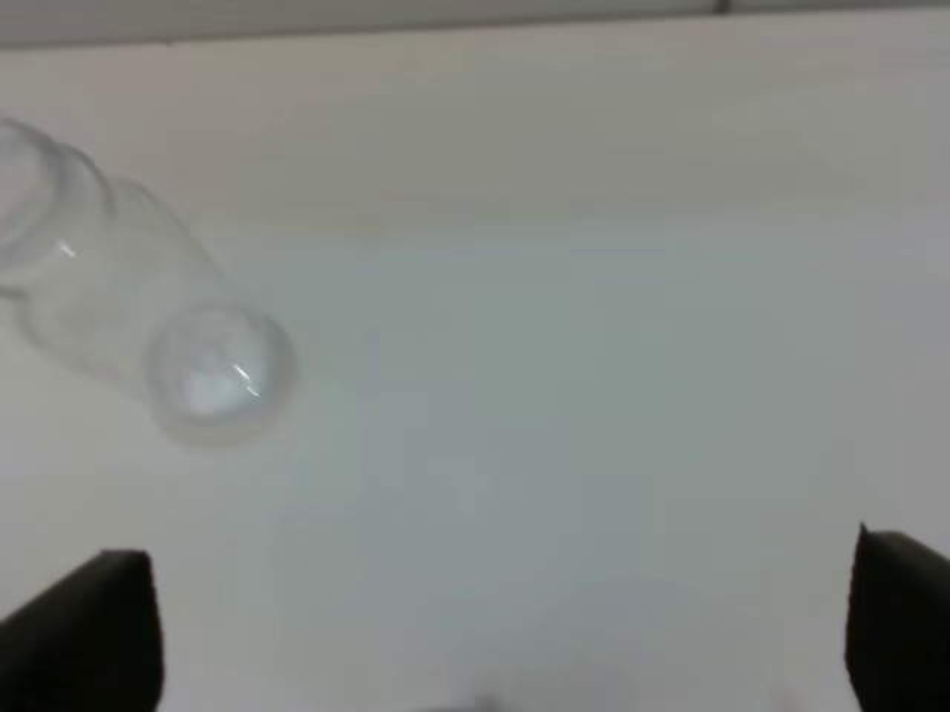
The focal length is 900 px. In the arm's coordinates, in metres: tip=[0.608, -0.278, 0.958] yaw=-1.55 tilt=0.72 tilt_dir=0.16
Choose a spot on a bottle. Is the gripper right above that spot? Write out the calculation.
Bottle: pixel (141, 304)
Going straight down, the gripper lands at: (539, 627)
Gap right in the picture ≈ -0.180 m
Gap up in the picture ≈ 0.146 m
Picture right, in the arm's axes = (cos(yaw), sin(yaw)) = (cos(-1.55), sin(-1.55)) = (0.021, -1.000)
Picture up, in the arm's axes = (-sin(yaw), cos(yaw)) = (1.000, 0.021)
Move = gap right × picture right + gap up × picture up = -0.180 × (0.021, -1.000) + 0.146 × (1.000, 0.021) = (0.142, 0.183) m
New position = tip + move = (0.608, -0.278) + (0.142, 0.183) = (0.750, -0.095) m
Distance to move = √(0.142² + 0.183²) = 0.232 m
Lined up (within 0.02 m)? 0.232 ≥ 0.02, so no
